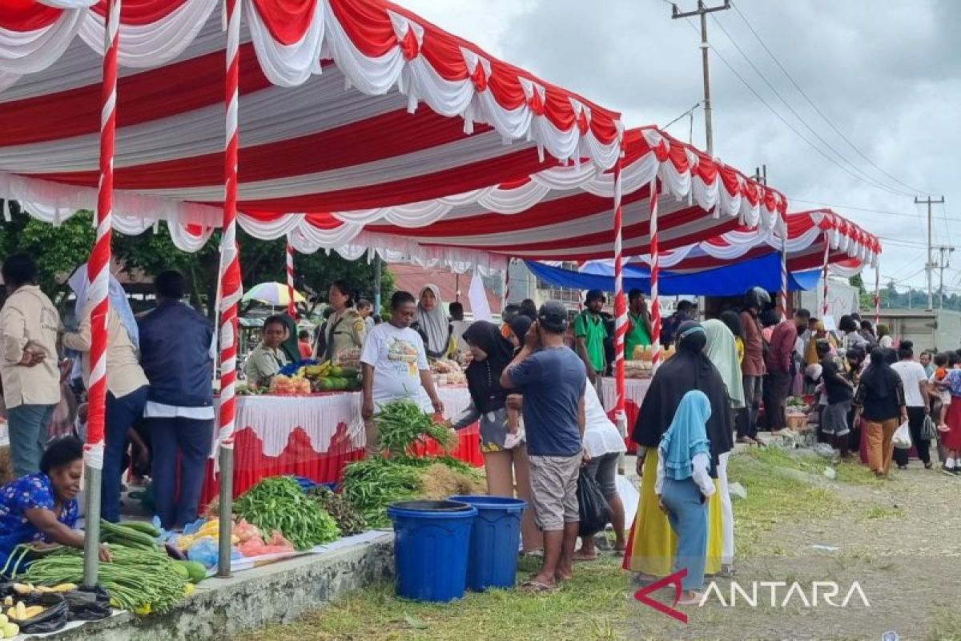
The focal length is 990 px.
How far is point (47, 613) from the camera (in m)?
3.990
